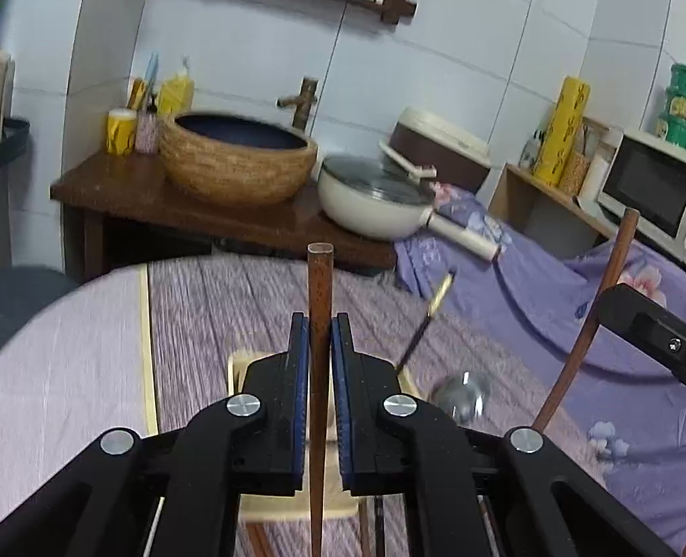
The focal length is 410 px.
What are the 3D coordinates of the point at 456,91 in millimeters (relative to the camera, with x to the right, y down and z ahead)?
(374, -586, 1183)

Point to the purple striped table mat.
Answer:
(210, 316)

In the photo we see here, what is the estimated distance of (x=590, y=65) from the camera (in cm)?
112.8

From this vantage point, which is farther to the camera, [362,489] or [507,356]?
[507,356]

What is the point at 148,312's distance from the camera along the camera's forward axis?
497 millimetres

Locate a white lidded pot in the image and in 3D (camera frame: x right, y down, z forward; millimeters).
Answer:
(378, 196), at (75, -172, 853)

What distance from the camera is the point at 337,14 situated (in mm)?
1004

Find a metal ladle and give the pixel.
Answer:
(461, 396)

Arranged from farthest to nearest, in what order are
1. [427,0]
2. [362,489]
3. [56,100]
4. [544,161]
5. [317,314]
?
[544,161] → [427,0] → [56,100] → [317,314] → [362,489]

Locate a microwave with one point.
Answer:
(672,196)

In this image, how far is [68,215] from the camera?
2.684 ft

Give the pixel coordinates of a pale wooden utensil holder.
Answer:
(244,369)

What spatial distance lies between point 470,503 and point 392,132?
127.6 centimetres

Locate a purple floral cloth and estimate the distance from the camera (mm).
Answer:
[551,296], 872 mm

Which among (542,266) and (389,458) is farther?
(542,266)

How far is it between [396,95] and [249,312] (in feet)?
2.940

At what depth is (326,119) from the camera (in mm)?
1172

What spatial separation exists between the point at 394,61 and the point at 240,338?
97.3cm

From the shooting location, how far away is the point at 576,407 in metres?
0.718

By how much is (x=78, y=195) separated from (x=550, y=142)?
52.51 inches

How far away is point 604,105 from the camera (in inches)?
42.61

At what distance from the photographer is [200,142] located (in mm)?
757

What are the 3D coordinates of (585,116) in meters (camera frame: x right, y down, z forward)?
(0.797, -0.489, 1.089)
